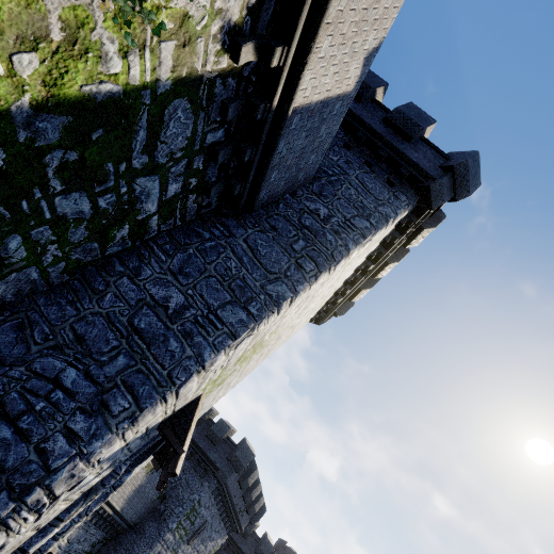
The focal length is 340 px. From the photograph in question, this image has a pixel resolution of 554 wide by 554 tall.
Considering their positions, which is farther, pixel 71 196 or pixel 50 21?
pixel 71 196

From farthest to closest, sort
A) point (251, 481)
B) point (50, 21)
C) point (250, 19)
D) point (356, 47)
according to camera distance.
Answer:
point (251, 481) → point (356, 47) → point (250, 19) → point (50, 21)

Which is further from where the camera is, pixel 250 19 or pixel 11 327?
pixel 11 327

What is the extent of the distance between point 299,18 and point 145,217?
440 centimetres

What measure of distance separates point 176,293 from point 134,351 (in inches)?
54.3

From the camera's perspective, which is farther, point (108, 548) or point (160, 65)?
point (108, 548)

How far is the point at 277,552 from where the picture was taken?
2519 inches

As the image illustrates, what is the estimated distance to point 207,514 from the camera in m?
28.1

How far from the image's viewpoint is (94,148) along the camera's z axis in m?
4.66

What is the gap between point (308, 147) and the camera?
8.28 meters

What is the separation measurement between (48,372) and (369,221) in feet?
27.8

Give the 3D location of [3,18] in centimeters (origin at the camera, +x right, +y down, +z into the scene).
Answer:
(-251, -237, 294)

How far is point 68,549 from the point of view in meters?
19.8

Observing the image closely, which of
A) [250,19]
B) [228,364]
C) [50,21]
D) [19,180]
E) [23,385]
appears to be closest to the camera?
[50,21]

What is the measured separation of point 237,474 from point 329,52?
30.1 metres

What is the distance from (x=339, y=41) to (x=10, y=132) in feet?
17.5

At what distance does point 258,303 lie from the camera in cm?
749

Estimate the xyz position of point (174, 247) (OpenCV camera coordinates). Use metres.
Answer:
(-2.30, -0.68, 7.55)

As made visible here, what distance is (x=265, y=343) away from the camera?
1093cm

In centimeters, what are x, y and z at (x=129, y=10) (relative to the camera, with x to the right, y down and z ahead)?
(-159, -288, 347)

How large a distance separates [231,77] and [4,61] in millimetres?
3184

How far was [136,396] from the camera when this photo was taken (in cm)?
585

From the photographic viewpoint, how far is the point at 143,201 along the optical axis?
627cm
